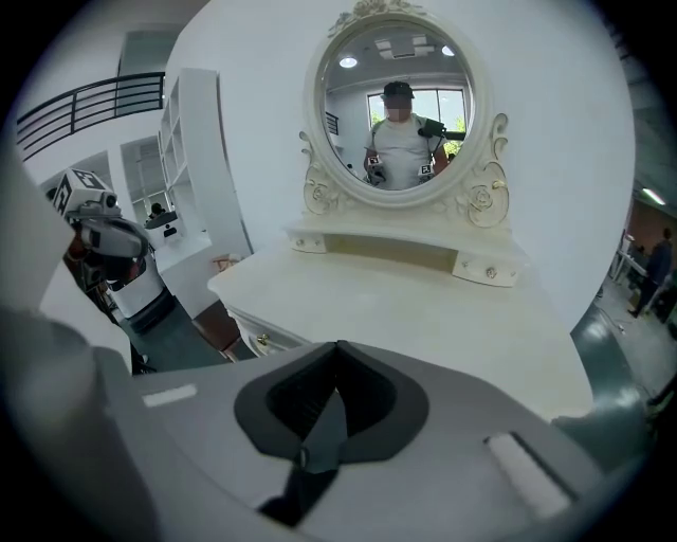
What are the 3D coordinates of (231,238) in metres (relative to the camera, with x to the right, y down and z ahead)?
(-0.814, -0.220, 1.066)

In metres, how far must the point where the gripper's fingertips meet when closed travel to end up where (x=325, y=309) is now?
0.241

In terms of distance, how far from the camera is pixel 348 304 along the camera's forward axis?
350 millimetres

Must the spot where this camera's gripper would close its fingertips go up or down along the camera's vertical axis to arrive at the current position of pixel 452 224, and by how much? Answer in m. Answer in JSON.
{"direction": "up", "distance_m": 0.184}

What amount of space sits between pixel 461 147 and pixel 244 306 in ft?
2.354

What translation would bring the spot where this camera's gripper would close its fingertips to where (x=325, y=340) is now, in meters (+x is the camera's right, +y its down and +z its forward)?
(-0.018, 0.078, 0.168)

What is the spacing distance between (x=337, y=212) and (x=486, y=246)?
1.626 ft

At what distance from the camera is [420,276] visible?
1.334ft

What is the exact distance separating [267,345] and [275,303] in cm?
16.2

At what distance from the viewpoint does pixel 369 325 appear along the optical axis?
29.4 cm

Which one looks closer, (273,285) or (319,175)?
(273,285)

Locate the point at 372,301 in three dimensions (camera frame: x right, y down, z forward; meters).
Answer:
(0.076, 0.075, 0.351)

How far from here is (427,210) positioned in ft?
1.439

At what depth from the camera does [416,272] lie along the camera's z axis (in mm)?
423

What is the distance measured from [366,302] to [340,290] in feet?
0.250

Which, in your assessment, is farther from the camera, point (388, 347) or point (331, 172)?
point (331, 172)

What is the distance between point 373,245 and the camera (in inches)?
22.97

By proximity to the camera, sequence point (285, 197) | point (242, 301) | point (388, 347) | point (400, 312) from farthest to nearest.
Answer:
point (285, 197) > point (242, 301) > point (400, 312) > point (388, 347)

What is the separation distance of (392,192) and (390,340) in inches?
16.71

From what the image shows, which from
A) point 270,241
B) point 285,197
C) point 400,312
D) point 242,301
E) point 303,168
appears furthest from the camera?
point 270,241

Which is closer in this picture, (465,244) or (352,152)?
(465,244)

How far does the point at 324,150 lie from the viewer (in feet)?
1.588

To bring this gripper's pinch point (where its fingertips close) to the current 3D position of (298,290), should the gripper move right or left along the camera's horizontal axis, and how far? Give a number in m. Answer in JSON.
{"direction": "left", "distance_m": 0.098}

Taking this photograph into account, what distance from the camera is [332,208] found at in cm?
60.0

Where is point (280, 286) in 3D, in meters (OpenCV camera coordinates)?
(-0.163, 0.051, 0.431)

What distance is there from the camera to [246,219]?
1.078m

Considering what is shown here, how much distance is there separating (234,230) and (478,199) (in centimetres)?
139.4
